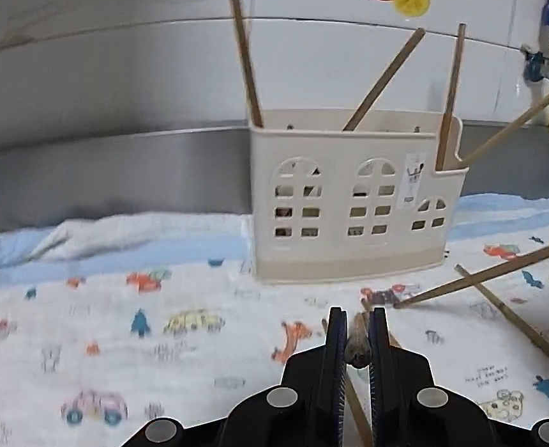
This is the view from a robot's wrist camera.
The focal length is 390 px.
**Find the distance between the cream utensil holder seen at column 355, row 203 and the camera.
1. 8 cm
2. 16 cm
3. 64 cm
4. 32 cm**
4.

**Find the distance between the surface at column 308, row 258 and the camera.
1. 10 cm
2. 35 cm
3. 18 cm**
2.

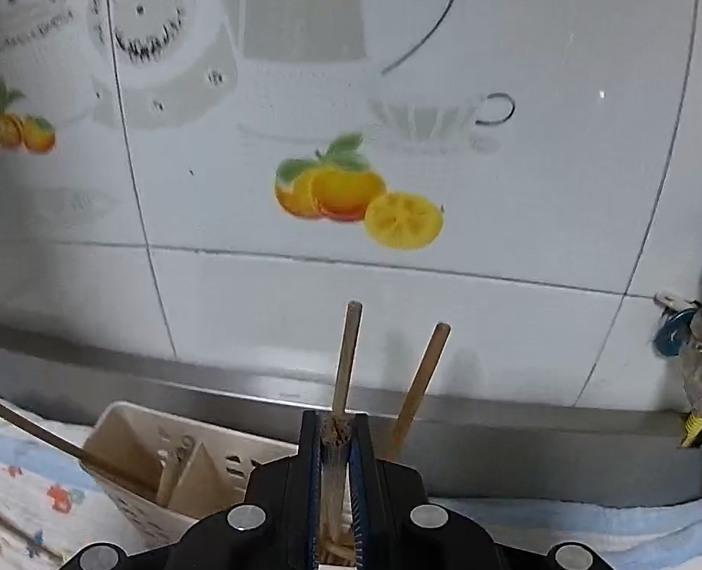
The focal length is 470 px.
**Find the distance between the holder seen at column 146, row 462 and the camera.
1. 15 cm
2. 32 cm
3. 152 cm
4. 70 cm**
2.

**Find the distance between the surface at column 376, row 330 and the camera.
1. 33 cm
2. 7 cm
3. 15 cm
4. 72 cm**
1.

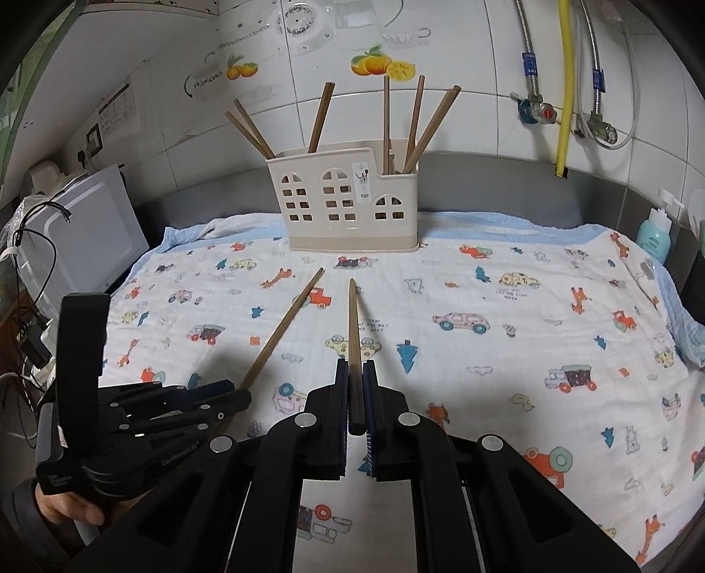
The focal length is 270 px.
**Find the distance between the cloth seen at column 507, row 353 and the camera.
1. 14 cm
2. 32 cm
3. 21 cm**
3.

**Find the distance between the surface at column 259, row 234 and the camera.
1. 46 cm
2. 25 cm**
1.

